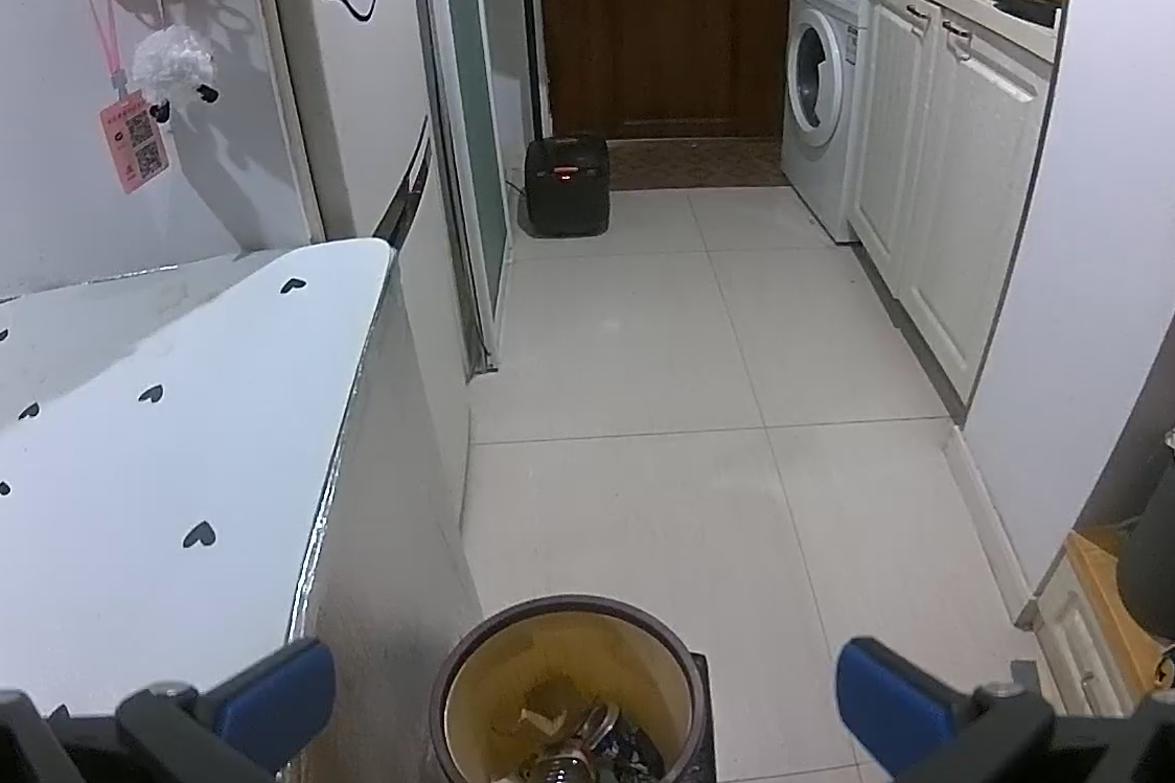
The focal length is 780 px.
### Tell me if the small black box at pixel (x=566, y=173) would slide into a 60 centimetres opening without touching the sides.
yep

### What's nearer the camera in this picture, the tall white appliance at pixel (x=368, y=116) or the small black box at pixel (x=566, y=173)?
That's the tall white appliance.

